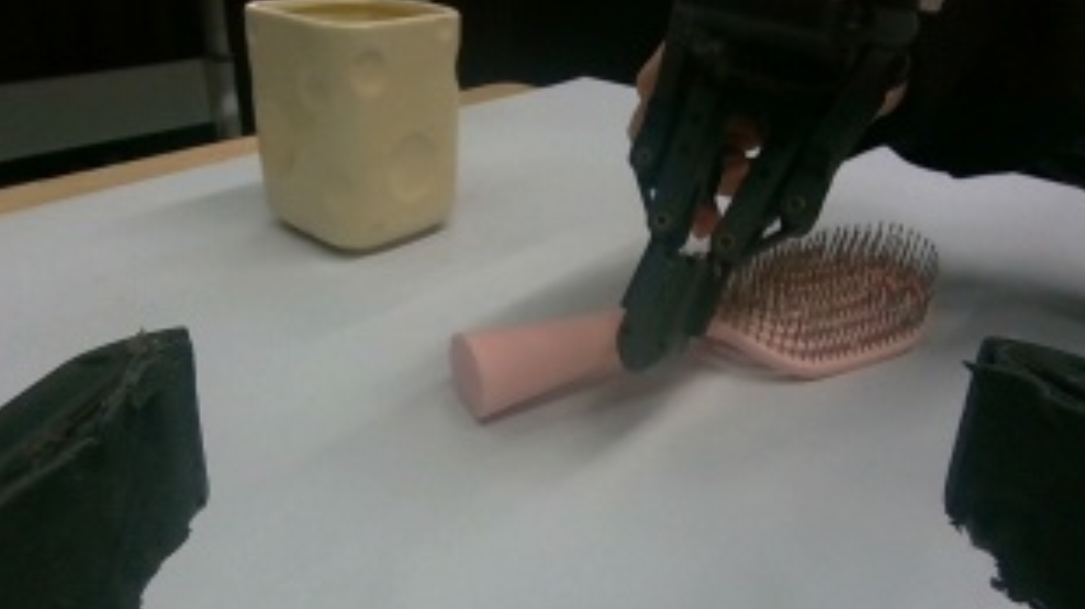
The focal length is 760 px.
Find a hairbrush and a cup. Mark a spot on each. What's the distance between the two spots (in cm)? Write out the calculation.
Hairbrush: at (827, 299), depth ≈ 32.8 cm
Cup: at (351, 50), depth ≈ 32.6 cm
Difference across the image ≈ 23.1 cm
Depth difference = 32.8 − 32.6 = 0.2 cm
Straight-line distance = √(difference across the image² + depth difference²) = √(23.1² + 0.2²) = 23.1 cm
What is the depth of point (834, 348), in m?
0.31
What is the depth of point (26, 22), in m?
1.62
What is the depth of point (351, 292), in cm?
35.0
